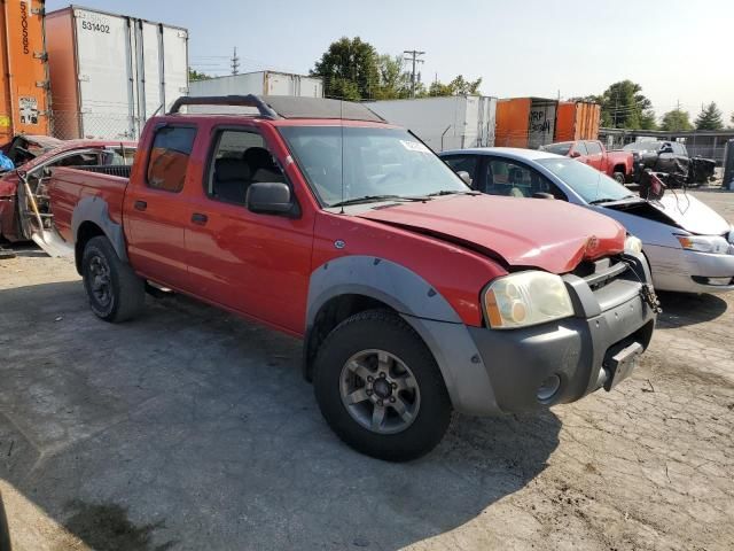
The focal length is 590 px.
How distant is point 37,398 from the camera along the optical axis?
391 centimetres

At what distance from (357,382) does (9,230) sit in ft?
22.7

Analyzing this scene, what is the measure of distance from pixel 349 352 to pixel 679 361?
310 centimetres

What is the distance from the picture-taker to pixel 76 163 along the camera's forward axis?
27.4 feet

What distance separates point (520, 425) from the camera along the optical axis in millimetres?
3672

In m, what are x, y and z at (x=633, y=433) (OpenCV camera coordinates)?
(1.63, 0.96, 3.60)

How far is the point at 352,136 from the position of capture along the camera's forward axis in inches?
162

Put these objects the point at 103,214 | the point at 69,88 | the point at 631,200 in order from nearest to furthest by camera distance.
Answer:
the point at 103,214
the point at 631,200
the point at 69,88

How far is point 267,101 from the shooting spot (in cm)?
412

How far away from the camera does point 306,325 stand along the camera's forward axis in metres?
3.52

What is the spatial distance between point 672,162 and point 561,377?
65.3 ft

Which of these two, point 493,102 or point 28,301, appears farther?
point 493,102

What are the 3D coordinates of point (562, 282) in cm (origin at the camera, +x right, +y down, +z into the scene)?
(96, 4, 288)

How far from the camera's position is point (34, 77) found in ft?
35.9

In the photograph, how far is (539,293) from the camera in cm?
280

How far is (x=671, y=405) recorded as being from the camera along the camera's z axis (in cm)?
398

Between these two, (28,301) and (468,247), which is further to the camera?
(28,301)

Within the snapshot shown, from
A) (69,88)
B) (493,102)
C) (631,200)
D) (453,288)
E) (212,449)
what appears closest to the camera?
(453,288)

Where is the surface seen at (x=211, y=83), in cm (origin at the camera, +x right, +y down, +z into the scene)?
(-576, -712, 2184)

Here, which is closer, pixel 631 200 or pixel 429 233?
pixel 429 233

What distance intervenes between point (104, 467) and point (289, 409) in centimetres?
115

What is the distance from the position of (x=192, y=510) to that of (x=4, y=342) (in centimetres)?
312

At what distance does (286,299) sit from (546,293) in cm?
161
